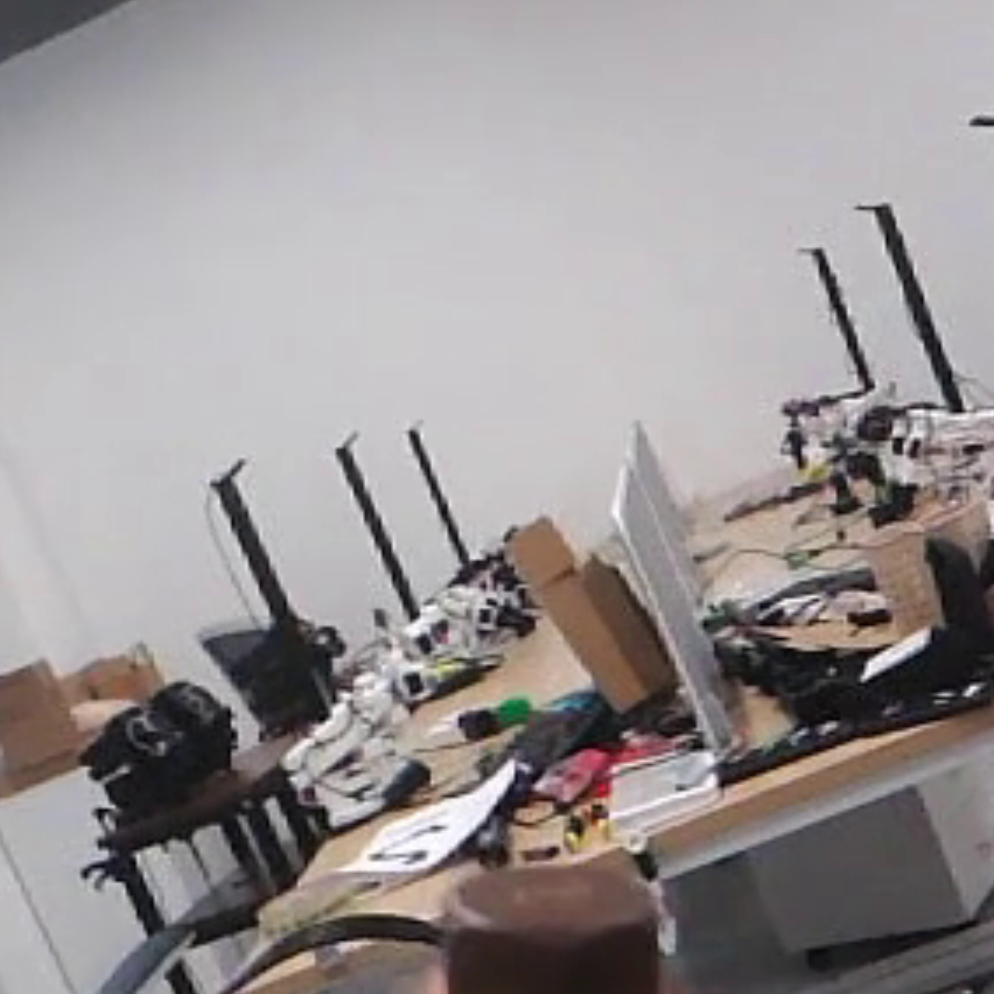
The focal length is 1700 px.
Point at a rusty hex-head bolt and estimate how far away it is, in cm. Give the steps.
Pixel: (554, 946)
Opposite edges: (446, 948), (656, 948)
Apparent span = 656 - 446 = 210 px
Real span ≈ 1.3 cm
Distance = focal length · real span / apparent span = 1700 · 1.3 / 210 = 10.5 cm
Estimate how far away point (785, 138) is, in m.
4.700
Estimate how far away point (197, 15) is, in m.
4.949
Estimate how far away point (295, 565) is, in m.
5.169
